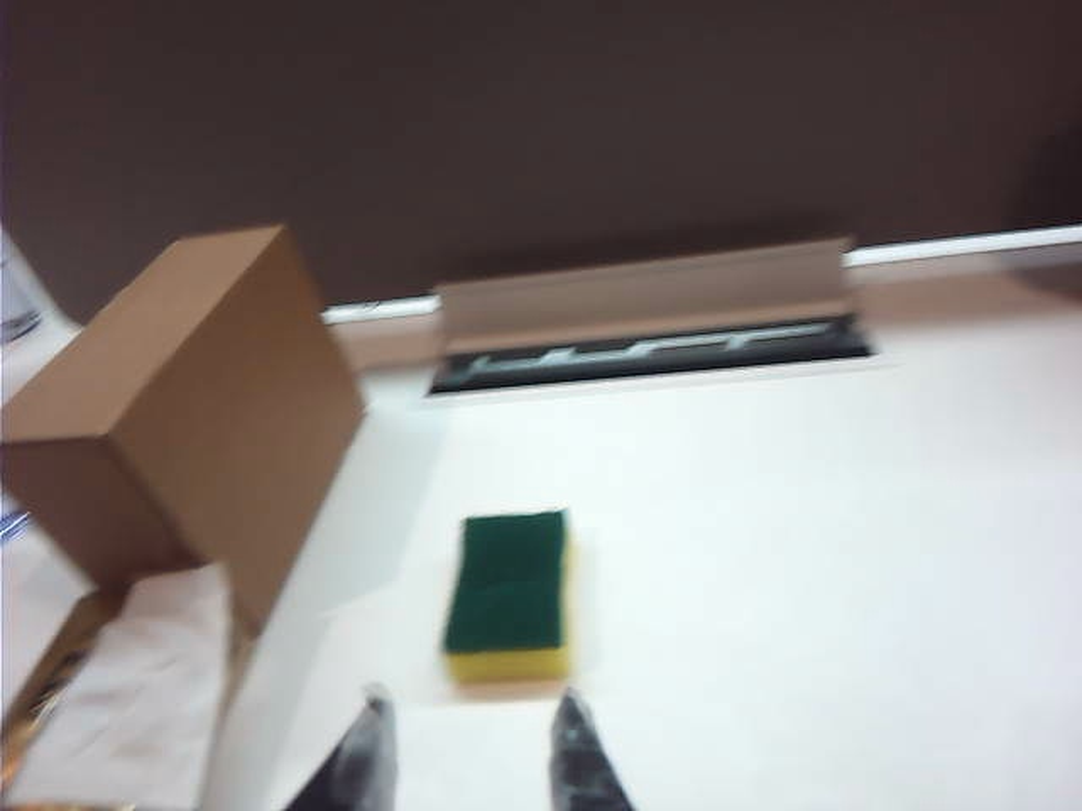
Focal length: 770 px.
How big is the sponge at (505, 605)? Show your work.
Physical size ≈ 10.2 cm
Edges: (504, 516), (506, 680)
Size in the image = √((506 − 504)² + (680 − 516)²) = 164 px
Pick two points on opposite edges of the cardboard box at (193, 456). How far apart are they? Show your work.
Physical size ≈ 23.1 cm
Edges: (80, 567), (324, 328)
Size in the image = √((324 − 80)² + (567 − 328)²) = 342 px
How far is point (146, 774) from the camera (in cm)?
37.3
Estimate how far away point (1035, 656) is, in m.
0.394
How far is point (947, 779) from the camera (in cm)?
35.5
